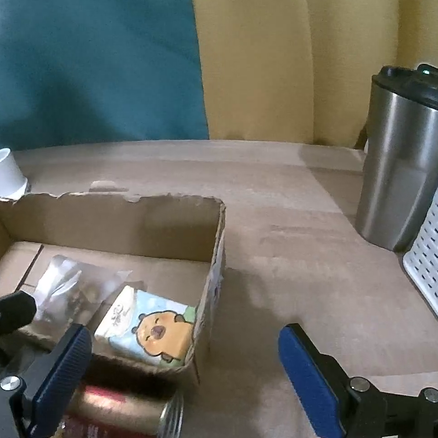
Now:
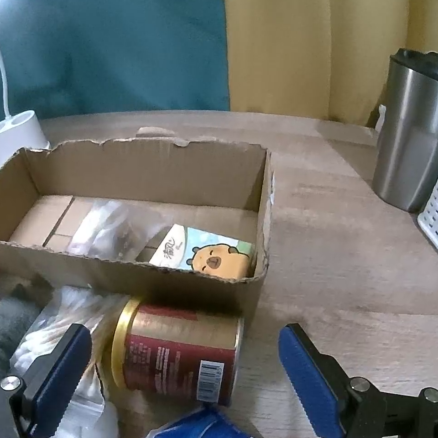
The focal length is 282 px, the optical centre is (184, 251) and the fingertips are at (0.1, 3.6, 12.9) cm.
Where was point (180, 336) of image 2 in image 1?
[108, 417]
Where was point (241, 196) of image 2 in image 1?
[196, 250]
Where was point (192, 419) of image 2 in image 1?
out of view
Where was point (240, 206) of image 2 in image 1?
[198, 259]
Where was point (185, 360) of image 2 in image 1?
out of view
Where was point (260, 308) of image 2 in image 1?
[208, 376]
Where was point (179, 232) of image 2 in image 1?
[128, 296]
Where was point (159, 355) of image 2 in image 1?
[90, 431]
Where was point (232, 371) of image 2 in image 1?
out of view
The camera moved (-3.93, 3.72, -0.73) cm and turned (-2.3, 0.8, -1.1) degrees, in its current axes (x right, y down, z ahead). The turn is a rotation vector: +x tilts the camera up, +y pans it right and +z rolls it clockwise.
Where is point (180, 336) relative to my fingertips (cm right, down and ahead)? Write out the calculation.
Match in image 1: (108, 417)
Lens distortion: too large to triangulate
Estimated depth ≈ 12.9 cm
Right of the camera = (x - centre x) * depth / focal length = (180 - 184) * 12.9 / 282 = -0.2 cm
Down from the camera = (y - centre y) * depth / focal length = (336 - 251) * 12.9 / 282 = 3.9 cm
Offset = (right, down, depth) - fingertips = (-0.2, 3.9, 12.9) - (0.1, 3.6, 12.9) = (-0.3, 0.3, 0.0) cm
Would closing now pinch that exact spot? yes
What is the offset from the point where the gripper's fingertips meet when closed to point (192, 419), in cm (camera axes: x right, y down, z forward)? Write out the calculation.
Match in image 1: out of view, so can't triangulate
Estimated depth ≈ 13.2 cm
Right of the camera ≈ 0.4 cm
Down from the camera ≈ 9.1 cm
Offset = (right, down, depth) - fingertips = (0.4, 9.1, 13.2) - (0.1, 3.6, 12.9) = (0.3, 5.5, 0.3) cm
Would closing now pinch that exact spot? no
